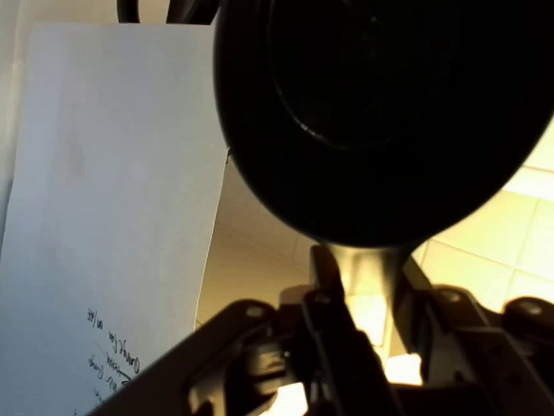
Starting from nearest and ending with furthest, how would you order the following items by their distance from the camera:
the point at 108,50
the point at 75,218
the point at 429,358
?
the point at 429,358 < the point at 108,50 < the point at 75,218

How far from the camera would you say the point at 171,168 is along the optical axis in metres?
0.482

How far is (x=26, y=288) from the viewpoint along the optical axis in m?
0.780

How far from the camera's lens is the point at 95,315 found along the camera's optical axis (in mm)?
603

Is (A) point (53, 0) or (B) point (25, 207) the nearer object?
(B) point (25, 207)

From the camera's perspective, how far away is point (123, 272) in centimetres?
55.3

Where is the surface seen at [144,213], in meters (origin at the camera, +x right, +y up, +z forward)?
(-0.145, -0.007, 0.520)

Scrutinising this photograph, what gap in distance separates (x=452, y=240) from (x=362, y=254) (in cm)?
60.1

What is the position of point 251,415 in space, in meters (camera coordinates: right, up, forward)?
(-0.006, -0.050, 0.114)

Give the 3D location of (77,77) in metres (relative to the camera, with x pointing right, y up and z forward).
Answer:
(-0.266, 0.173, 0.637)

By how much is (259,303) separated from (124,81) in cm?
48.8

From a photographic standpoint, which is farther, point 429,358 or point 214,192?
point 214,192

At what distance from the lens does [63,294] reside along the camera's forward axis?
674 mm

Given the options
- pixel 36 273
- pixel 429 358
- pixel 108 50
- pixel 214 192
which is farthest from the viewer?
pixel 36 273

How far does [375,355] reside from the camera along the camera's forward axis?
95 millimetres

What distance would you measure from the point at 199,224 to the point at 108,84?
24.1 centimetres

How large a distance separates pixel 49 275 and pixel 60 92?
10.64 inches

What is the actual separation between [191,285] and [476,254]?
1.368 ft

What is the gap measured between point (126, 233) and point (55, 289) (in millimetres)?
231

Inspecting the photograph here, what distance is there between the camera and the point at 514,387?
0.275ft

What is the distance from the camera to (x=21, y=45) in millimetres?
927

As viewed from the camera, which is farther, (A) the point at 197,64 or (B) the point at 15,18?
(B) the point at 15,18

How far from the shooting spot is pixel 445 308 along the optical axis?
11.9 centimetres
